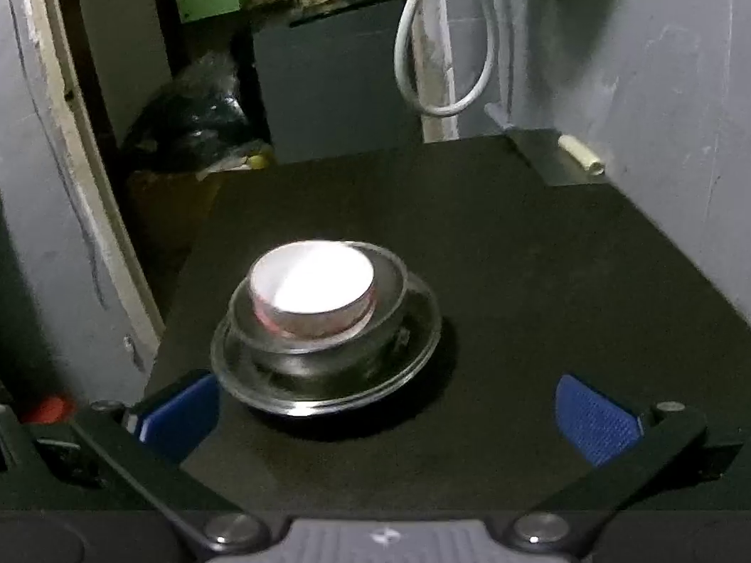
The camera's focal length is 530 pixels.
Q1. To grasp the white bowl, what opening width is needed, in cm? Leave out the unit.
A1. 8.2

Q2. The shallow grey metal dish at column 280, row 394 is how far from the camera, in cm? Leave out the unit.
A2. 32.8

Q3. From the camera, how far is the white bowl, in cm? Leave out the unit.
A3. 35.1

